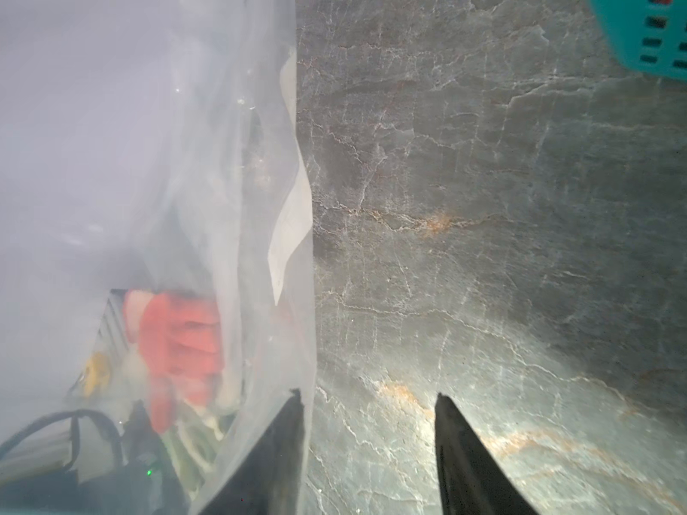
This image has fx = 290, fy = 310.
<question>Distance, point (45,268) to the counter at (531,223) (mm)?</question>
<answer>643 mm.</answer>
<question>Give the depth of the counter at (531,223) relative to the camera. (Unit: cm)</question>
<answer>14 cm.</answer>
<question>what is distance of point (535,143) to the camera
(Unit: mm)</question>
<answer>142 mm.</answer>
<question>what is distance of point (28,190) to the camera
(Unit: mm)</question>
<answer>421 mm.</answer>
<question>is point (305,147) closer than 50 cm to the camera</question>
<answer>Yes.</answer>
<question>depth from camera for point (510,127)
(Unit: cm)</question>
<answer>15 cm.</answer>
